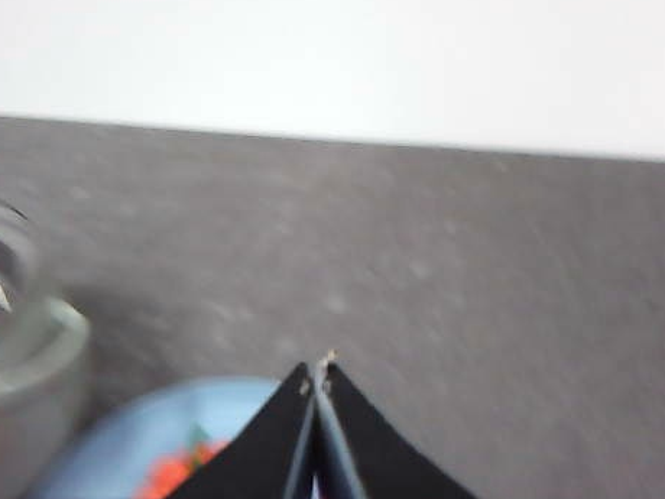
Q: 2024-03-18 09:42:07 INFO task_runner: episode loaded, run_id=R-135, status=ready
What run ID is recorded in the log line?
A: The run ID recorded in the log line is R-135.
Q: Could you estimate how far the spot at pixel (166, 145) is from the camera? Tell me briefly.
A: 83.6 centimeters or so.
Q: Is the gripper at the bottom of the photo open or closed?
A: It appears closed.
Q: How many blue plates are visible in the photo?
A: One.
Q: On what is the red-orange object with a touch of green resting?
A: The red-orange object is resting on the blue plate.
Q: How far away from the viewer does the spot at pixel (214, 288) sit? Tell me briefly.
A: The camera is 57.1 centimeters from the spot at pixel (214, 288).
